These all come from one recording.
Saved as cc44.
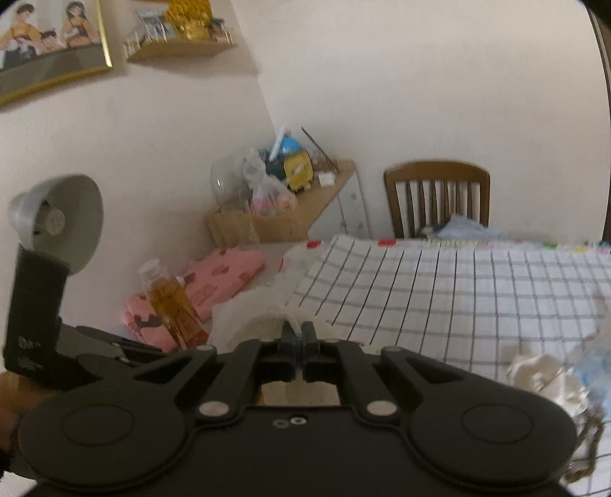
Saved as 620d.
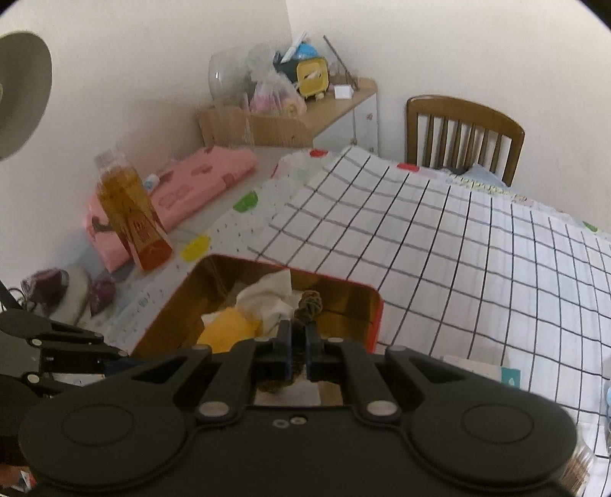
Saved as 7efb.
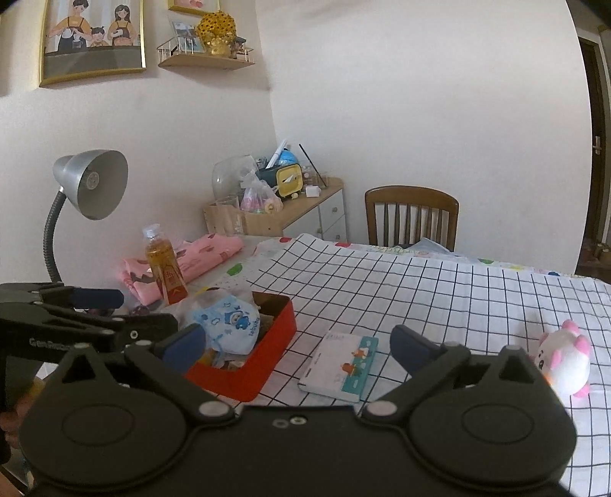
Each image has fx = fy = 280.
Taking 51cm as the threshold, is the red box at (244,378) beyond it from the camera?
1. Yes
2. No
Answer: 2.
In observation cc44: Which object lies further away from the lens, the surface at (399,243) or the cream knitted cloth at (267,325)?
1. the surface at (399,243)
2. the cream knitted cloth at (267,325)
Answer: 1.
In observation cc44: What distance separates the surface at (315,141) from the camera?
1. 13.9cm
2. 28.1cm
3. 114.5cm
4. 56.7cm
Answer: 3.
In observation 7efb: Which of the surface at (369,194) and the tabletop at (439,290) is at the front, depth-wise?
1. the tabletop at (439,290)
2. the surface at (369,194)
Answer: 1.
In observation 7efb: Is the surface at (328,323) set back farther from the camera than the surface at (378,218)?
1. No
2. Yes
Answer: 1.
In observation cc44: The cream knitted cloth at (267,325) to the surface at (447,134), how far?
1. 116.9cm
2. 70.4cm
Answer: 1.
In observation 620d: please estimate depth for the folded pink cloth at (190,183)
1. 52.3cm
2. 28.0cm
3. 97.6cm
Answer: 1.
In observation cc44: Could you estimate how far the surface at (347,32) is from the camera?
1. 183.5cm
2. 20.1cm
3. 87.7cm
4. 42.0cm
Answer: 3.
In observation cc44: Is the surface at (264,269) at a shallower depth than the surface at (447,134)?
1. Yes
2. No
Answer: 1.
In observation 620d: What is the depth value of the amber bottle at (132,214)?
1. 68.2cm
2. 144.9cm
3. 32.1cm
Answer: 3.
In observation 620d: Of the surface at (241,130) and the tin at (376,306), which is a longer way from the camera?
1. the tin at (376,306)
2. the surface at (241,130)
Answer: 2.
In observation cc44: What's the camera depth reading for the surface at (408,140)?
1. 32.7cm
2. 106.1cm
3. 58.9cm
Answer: 2.
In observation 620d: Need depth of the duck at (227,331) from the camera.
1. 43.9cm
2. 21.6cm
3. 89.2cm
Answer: 2.
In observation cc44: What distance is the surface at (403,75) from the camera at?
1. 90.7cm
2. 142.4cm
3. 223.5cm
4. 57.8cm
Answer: 1.
